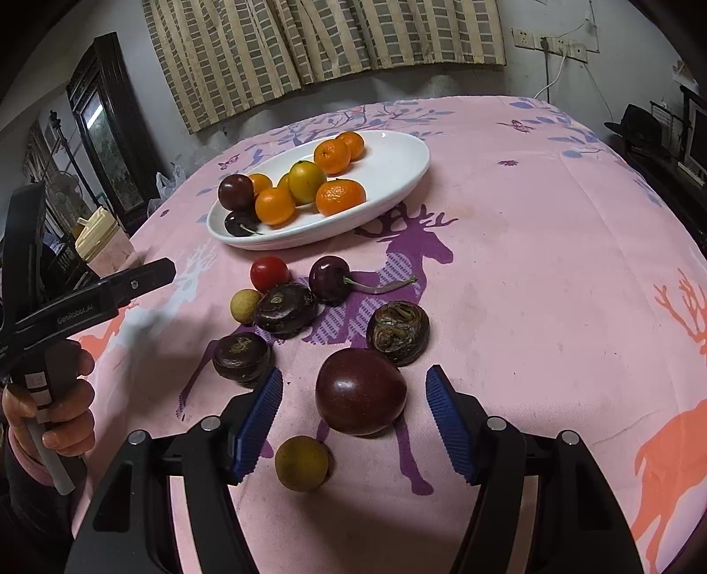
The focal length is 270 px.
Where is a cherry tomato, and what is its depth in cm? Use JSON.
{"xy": [268, 272], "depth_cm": 19.1}
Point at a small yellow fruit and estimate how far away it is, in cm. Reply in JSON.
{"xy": [244, 303], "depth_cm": 18.2}
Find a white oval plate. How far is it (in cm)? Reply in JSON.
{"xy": [393, 164], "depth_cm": 28.6}
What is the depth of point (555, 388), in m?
0.106
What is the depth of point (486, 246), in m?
0.180
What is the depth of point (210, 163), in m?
0.580
